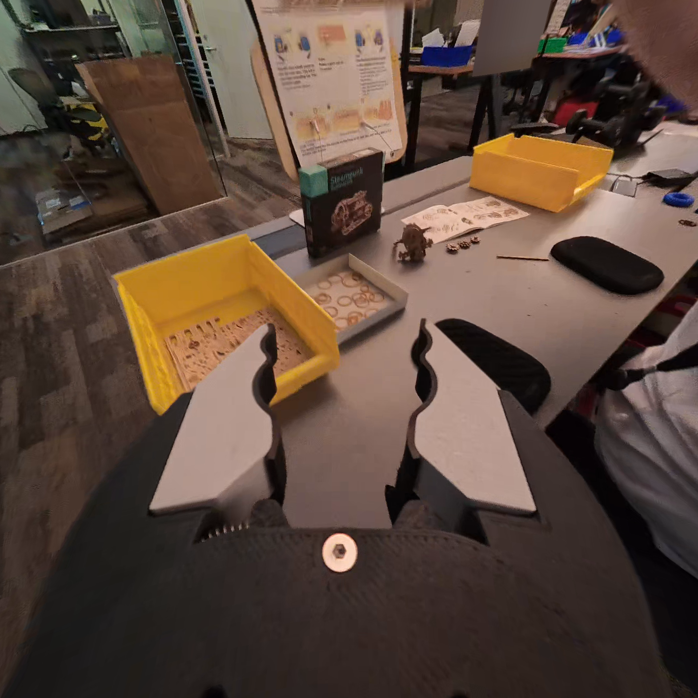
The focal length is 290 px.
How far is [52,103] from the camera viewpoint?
3.306 metres

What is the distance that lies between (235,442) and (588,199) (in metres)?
1.102

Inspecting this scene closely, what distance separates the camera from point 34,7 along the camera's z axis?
3901mm

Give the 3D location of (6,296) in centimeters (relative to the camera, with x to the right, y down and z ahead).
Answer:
(-214.8, -32.7, 183.6)

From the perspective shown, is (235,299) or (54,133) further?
(54,133)

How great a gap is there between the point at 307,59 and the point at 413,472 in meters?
0.734

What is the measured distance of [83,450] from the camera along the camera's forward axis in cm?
113.6

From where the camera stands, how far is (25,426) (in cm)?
121.6

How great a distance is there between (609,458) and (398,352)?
1.217 ft

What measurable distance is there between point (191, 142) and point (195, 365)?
8.893 feet

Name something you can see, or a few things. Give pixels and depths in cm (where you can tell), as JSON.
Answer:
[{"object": "flat wooden part sheets", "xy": [226, 347]}, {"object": "dark kit box", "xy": [343, 200], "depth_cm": 59.6}, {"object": "partly built wooden model", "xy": [411, 243], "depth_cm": 60.5}, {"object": "yellow bin", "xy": [234, 264], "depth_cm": 52.9}, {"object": "shallow grey tray", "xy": [396, 298], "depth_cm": 53.4}, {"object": "open instruction booklet", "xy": [464, 217], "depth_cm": 74.0}]

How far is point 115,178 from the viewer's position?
260.3 cm

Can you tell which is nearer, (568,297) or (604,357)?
(604,357)

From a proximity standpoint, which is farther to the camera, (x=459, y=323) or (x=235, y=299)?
(x=235, y=299)

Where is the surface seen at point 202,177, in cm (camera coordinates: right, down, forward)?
(-125.2, -147.0, 250.6)

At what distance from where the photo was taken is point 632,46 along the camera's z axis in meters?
0.235

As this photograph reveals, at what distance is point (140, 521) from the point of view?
0.192 feet

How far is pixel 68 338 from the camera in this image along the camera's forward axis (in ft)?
5.130
